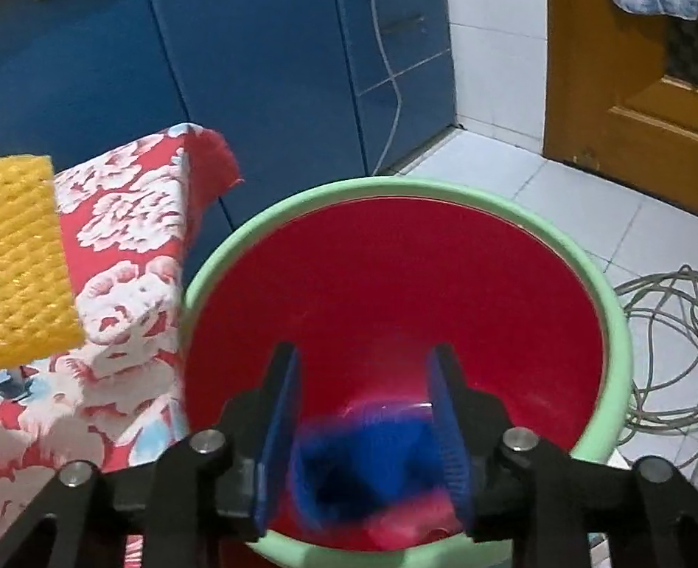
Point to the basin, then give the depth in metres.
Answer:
(609, 296), 0.196 metres

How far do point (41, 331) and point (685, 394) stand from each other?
874 millimetres

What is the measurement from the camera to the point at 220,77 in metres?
0.722

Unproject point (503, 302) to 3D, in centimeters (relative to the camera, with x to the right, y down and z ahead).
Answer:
(10.7, 1.4, 30.5)

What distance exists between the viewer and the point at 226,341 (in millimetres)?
285

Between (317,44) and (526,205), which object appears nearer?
(317,44)

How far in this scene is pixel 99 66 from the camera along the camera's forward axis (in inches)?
22.15

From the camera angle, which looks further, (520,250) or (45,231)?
(520,250)

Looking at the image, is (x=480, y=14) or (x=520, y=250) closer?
(x=520, y=250)

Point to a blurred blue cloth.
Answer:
(365, 466)

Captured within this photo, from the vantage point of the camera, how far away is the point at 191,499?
6.5cm

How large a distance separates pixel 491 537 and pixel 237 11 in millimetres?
828

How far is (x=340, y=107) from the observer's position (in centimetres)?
95.1

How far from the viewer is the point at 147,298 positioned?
0.242 meters

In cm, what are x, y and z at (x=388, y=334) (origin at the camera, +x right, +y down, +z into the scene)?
(3.2, 4.2, 37.0)

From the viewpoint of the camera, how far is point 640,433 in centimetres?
61.0

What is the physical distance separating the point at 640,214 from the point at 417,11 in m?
0.747

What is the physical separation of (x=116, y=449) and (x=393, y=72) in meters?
1.037

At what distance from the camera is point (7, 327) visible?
0.127 meters
